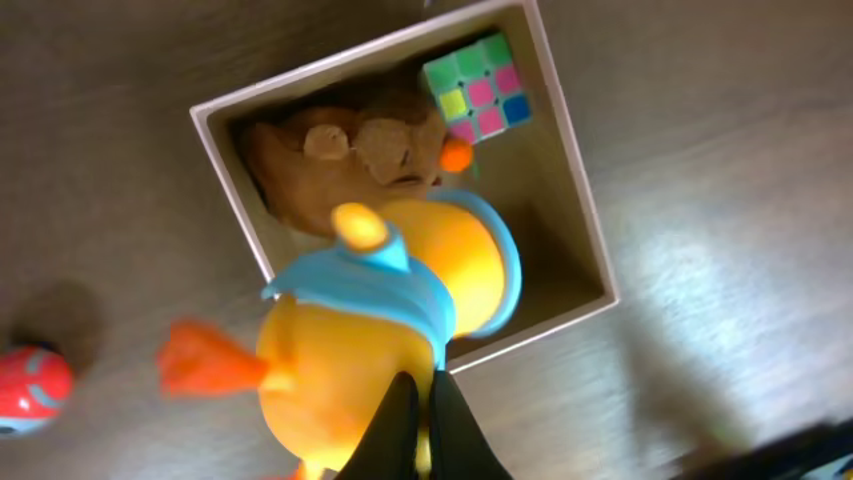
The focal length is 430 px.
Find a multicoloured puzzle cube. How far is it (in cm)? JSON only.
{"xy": [472, 78], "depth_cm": 27.0}
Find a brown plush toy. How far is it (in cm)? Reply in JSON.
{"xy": [341, 155], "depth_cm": 24.7}
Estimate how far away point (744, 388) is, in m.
0.412
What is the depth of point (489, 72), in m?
0.271
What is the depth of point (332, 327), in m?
0.102
